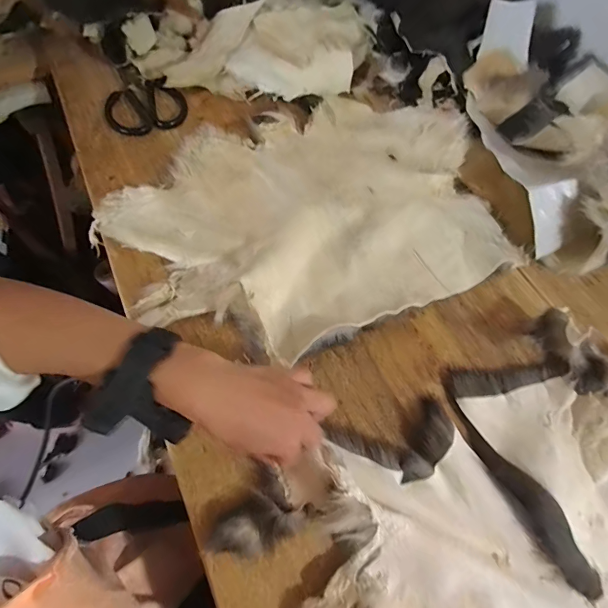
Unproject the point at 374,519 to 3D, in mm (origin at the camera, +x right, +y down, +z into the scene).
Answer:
(54, 165, 292)

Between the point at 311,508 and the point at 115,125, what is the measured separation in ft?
1.762

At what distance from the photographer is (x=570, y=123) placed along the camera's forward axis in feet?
1.499

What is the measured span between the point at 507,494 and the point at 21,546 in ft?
1.134

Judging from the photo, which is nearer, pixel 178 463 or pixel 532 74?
pixel 178 463

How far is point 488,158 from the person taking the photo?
1.637 ft

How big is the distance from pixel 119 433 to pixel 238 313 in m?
1.111

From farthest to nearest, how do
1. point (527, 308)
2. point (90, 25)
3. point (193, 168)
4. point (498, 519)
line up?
point (90, 25) > point (193, 168) > point (527, 308) > point (498, 519)

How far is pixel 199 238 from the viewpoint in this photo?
0.440 metres

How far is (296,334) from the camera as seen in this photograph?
384mm

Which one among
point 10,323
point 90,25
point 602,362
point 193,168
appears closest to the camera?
point 10,323

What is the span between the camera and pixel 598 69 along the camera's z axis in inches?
21.00

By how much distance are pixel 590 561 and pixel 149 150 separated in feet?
2.097

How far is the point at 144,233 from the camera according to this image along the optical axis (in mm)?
446

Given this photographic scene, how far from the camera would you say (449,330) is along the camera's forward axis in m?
0.412

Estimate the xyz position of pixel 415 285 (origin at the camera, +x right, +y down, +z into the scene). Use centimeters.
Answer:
(12.3, -2.0, 42.0)

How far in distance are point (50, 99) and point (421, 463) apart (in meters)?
0.772

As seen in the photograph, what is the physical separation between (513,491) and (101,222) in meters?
0.499

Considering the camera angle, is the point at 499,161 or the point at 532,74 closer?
the point at 499,161

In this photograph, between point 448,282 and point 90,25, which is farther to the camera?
point 90,25

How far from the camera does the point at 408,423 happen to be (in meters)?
0.362

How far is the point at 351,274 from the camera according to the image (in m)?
0.427

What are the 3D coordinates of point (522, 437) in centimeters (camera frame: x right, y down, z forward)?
(19.6, 11.9, 34.3)
